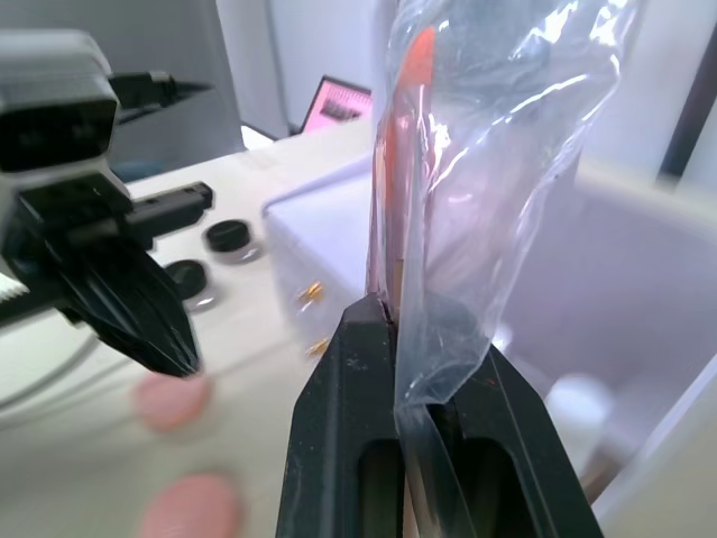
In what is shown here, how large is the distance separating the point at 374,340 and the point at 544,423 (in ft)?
0.09

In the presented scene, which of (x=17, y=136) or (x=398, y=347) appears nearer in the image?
(x=398, y=347)

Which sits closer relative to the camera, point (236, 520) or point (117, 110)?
point (117, 110)

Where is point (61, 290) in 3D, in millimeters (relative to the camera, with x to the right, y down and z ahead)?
(-116, 8, 171)

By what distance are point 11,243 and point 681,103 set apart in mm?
789

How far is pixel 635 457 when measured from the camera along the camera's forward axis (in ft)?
0.62

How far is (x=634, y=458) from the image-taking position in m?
0.19

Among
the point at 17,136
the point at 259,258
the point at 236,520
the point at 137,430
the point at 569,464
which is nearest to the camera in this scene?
the point at 569,464

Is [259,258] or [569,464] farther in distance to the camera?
[259,258]

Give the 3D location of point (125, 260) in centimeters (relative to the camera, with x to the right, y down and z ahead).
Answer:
(-9.6, -0.4, 18.1)

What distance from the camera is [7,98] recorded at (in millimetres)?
133

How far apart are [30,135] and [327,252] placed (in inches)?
6.56

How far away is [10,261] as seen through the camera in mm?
172

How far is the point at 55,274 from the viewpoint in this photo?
171 mm

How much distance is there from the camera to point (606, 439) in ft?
0.59

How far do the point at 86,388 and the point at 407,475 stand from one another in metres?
0.37

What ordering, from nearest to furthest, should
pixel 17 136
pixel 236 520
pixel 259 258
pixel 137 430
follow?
pixel 17 136 → pixel 236 520 → pixel 137 430 → pixel 259 258

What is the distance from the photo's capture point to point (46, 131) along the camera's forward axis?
147 mm

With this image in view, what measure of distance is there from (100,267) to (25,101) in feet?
0.21

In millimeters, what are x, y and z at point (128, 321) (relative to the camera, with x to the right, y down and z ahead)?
(-84, 19, 161)

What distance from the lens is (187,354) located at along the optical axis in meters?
0.15

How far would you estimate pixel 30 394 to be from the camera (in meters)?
0.34

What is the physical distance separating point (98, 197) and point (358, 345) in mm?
155
